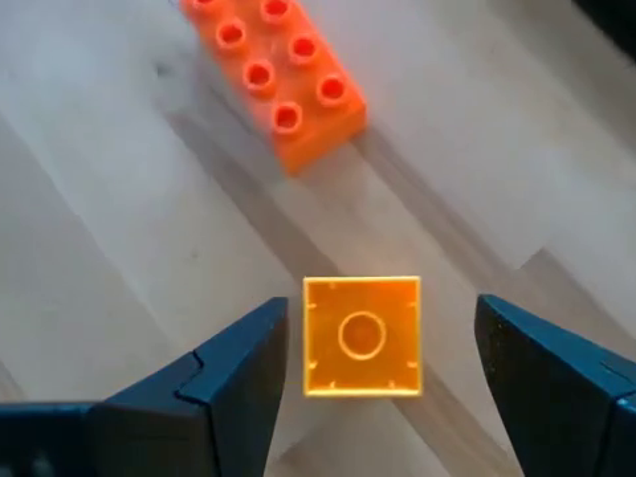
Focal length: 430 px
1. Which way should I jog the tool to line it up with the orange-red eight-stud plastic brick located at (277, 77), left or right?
Left.
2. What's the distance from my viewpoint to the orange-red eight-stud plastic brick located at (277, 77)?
13.2 cm.
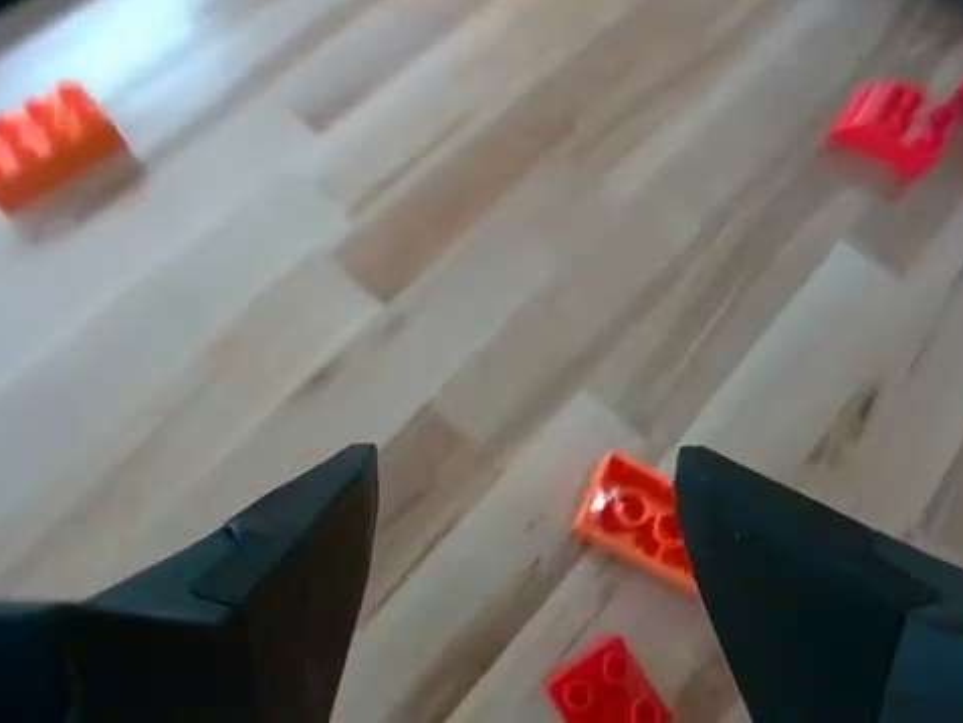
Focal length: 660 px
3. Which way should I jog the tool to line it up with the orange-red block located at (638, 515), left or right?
Right.
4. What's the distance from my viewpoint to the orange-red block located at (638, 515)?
24.0 cm.
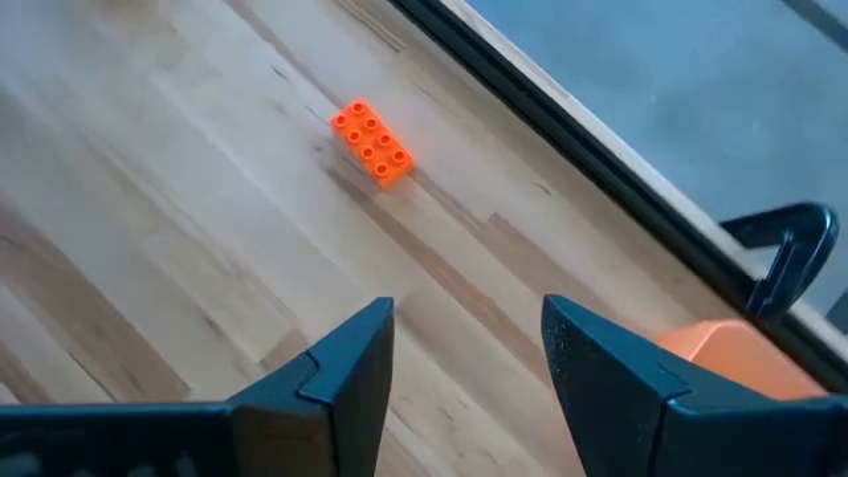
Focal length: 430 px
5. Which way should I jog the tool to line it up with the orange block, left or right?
Left.
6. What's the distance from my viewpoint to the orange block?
31.7 cm.
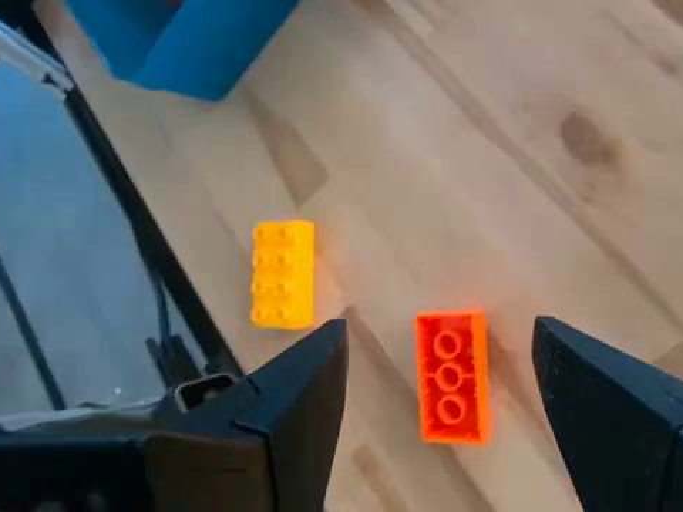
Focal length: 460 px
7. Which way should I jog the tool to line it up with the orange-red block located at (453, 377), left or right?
Right.
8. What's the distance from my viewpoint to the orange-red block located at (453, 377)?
23.2 cm.
